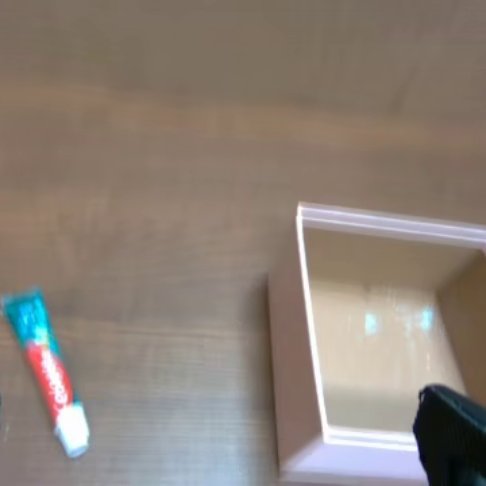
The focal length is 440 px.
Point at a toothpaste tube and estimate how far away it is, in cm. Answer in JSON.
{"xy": [24, 311], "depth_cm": 37.5}
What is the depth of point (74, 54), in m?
0.572
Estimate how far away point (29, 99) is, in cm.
57.2
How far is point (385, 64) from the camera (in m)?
0.605
